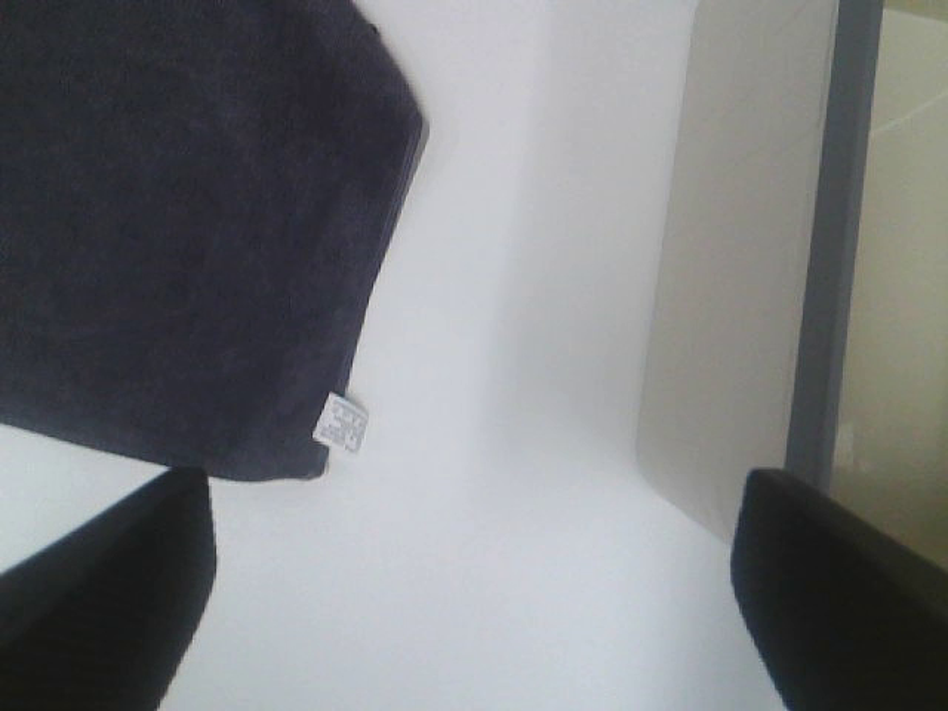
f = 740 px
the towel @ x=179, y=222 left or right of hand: left
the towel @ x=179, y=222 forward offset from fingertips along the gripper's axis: 27.1 centimetres
